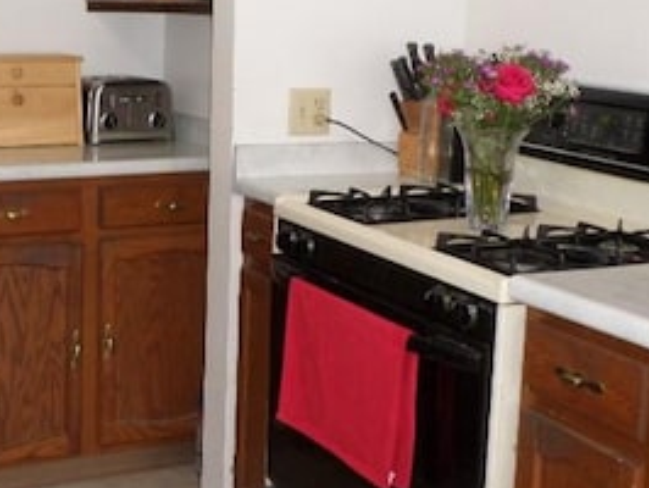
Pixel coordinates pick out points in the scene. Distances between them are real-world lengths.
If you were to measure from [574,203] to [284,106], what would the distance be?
2.19ft

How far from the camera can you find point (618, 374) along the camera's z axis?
1.78 metres

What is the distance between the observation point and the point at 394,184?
8.99ft

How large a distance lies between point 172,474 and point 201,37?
1.23 meters

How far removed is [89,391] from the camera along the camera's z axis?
3091 mm

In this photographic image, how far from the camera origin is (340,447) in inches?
90.6

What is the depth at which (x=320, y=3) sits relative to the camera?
2750mm

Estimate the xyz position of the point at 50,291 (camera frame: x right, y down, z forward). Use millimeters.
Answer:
(-682, 121, 2989)

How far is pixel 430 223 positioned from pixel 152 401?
1153 millimetres

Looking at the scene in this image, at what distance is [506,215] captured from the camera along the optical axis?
231cm

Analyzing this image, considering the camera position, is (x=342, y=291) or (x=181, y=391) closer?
(x=342, y=291)

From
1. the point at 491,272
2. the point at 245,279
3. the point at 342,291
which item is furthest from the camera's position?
the point at 245,279

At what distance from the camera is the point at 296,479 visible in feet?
8.26

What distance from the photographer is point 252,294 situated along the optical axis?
8.92 feet

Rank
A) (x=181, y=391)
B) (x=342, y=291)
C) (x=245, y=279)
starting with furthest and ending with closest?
(x=181, y=391)
(x=245, y=279)
(x=342, y=291)

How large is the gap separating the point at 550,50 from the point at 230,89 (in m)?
0.70

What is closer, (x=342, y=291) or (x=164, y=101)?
(x=342, y=291)

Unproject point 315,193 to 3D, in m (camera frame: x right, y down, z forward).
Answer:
(-0.02, -0.10, 2.51)

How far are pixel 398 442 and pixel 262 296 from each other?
64 cm

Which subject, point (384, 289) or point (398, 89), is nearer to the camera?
point (384, 289)

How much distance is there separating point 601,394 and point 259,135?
1.16 m

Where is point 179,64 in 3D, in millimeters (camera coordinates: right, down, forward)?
(-436, -541, 3628)

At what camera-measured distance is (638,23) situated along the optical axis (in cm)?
248
